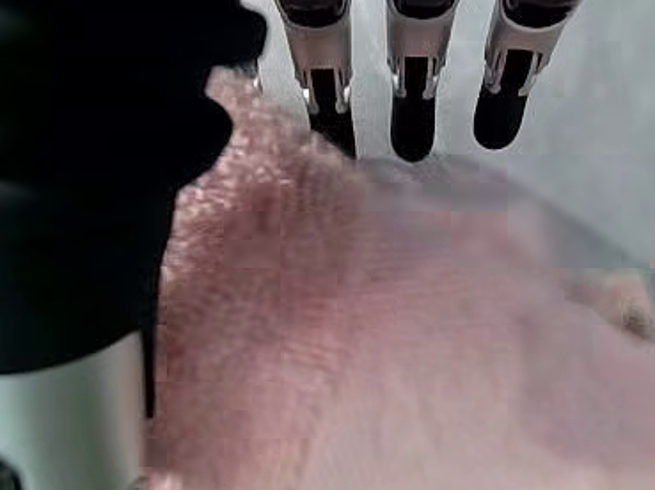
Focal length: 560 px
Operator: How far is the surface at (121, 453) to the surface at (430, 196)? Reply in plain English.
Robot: That's roughly 5.4 inches.
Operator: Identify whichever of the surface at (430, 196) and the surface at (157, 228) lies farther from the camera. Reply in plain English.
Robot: That would be the surface at (430, 196).
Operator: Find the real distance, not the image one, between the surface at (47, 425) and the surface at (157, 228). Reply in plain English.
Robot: ~1.1 inches
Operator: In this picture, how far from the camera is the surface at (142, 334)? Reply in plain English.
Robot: Around 3.2 inches.
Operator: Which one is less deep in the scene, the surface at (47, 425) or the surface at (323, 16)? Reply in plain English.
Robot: The surface at (47, 425) is closer to the camera.
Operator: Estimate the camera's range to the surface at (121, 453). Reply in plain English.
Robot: The surface at (121, 453) sits about 3.3 inches away.
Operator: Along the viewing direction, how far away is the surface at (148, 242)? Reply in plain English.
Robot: Looks like 2.9 inches.
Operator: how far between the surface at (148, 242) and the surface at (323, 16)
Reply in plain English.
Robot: Roughly 2.9 inches in a straight line.
